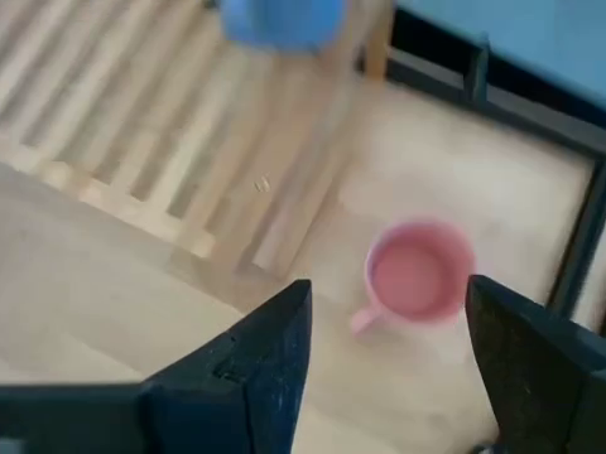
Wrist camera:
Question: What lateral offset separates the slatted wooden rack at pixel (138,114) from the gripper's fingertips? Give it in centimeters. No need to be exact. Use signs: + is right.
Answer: -15

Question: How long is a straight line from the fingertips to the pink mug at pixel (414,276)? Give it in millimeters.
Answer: 293

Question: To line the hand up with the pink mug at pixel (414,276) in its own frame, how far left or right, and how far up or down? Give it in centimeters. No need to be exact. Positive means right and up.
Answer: [+5, -13]

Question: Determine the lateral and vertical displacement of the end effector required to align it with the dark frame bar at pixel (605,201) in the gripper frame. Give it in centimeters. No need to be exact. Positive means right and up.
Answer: [+24, -6]

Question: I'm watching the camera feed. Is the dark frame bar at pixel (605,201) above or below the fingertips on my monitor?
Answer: above

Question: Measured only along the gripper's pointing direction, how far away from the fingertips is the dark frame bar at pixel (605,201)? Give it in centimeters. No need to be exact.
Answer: 28

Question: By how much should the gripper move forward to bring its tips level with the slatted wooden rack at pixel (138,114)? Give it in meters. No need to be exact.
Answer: 0.17

